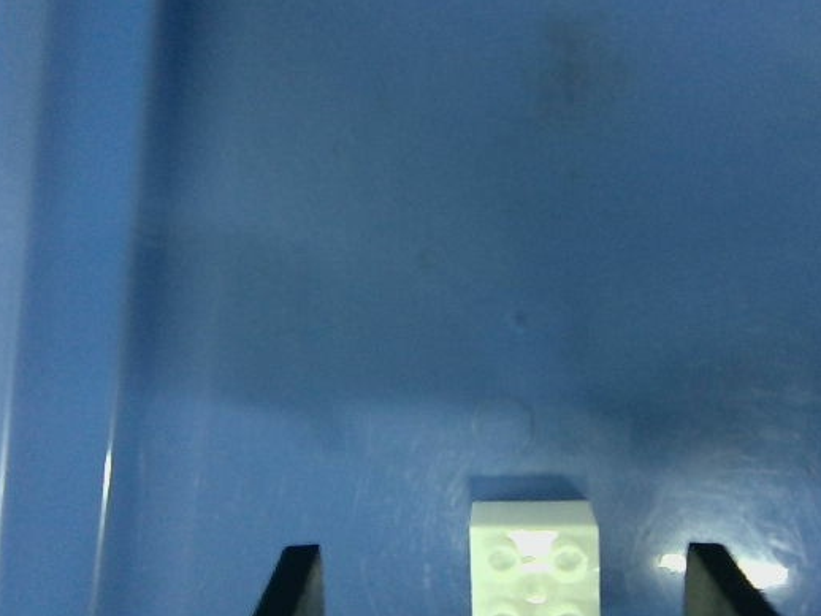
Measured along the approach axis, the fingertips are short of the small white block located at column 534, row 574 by 1.0in.
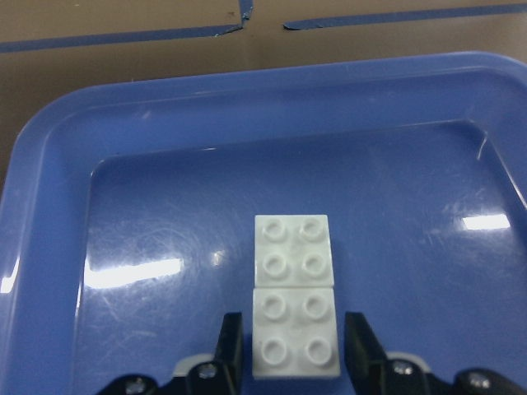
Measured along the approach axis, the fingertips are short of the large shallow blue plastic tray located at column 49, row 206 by 0.7in.
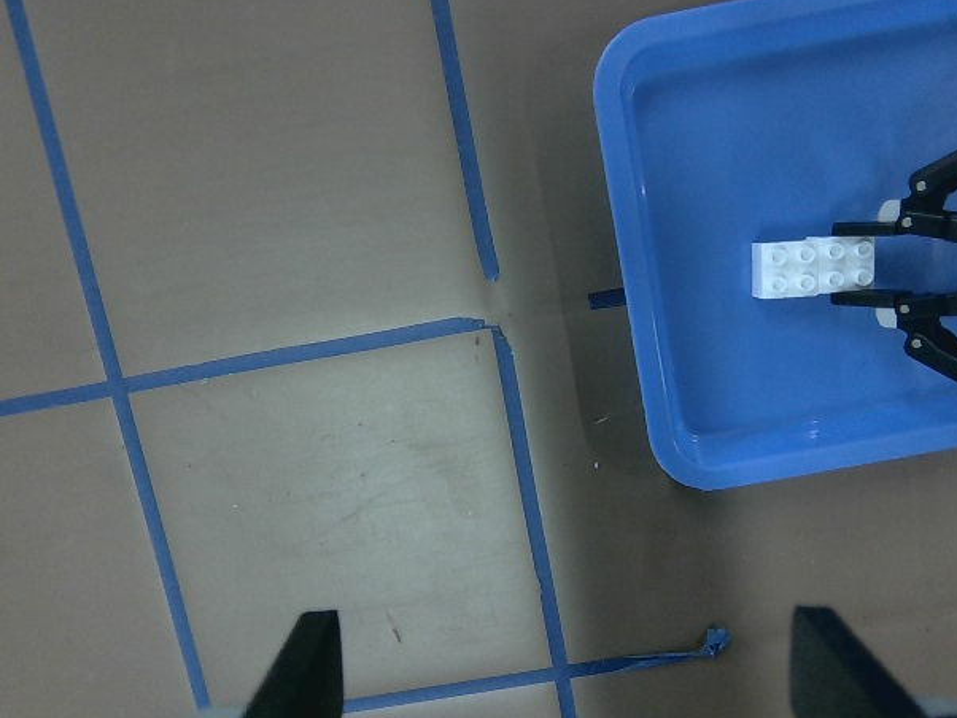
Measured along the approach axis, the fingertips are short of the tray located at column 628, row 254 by 10.2in.
